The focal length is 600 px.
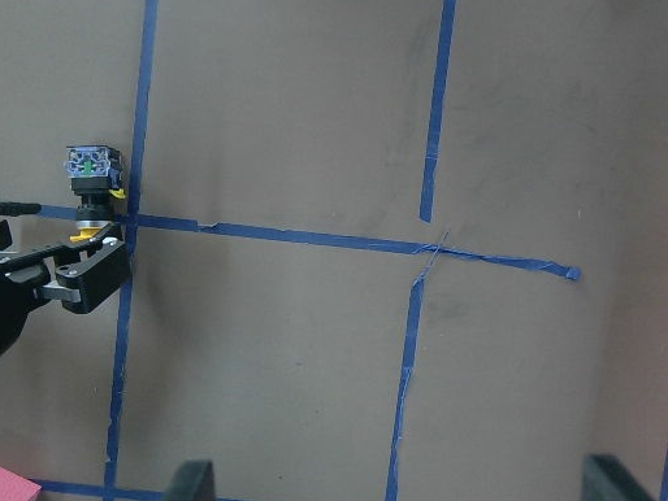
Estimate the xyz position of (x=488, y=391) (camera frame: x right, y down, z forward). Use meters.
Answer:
(0.130, 0.119, 0.507)

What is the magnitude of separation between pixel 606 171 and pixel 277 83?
0.919ft

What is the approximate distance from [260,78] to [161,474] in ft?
1.129

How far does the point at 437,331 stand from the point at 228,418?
19.2cm

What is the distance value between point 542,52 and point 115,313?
0.414 meters

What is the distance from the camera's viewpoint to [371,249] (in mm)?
501

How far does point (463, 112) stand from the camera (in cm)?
49.2

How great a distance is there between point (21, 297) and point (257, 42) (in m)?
0.267

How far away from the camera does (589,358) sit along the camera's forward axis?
1.651 feet

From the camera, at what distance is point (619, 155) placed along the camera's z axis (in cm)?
49.2

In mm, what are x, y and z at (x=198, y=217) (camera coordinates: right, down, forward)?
(-112, -27, 503)

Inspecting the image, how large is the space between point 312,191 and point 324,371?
15.2cm

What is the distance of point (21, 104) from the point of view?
0.501m

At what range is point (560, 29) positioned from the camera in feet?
1.595

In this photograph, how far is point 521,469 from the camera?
1.674 feet

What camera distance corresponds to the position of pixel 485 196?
49.6 cm

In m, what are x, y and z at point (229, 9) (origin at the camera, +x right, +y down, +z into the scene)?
(-0.084, -0.195, 0.491)

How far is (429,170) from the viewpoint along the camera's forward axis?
0.496m
